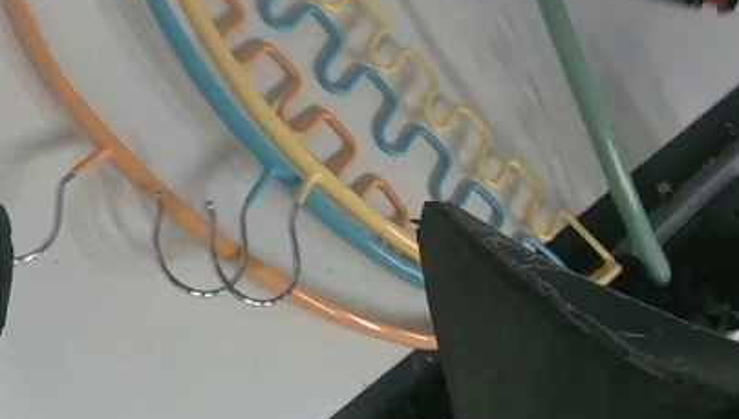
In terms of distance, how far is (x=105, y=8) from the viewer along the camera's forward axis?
1.178 feet

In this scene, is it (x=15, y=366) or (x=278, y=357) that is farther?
(x=278, y=357)

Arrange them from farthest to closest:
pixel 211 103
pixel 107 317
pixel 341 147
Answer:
pixel 341 147 → pixel 211 103 → pixel 107 317

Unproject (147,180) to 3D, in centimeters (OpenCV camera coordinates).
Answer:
(-9.9, -1.3, 34.0)

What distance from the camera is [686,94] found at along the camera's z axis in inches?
25.96

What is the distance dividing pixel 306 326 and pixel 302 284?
0.067 feet

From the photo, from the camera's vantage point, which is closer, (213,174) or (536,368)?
(536,368)

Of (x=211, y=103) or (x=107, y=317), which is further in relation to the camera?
(x=211, y=103)

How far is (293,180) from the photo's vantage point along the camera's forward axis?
0.38 metres

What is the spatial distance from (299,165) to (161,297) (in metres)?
0.09

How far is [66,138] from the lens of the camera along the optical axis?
336mm

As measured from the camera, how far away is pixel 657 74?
2.100 ft

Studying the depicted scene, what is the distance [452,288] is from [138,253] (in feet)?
0.80

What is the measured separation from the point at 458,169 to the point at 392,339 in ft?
0.40

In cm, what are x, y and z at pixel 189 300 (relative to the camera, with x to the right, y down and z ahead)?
(-8.3, 4.2, 35.9)

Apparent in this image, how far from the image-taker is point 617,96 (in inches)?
23.70

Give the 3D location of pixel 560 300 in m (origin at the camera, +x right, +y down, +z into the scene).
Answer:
(0.022, 0.011, 0.101)

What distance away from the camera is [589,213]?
0.56 meters

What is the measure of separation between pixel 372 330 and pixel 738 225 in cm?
30.1

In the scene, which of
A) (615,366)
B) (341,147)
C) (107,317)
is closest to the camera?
(615,366)

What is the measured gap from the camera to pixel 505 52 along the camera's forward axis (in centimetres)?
53.3

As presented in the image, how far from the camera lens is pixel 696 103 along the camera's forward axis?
2.180 ft

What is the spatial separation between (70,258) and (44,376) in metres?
0.05
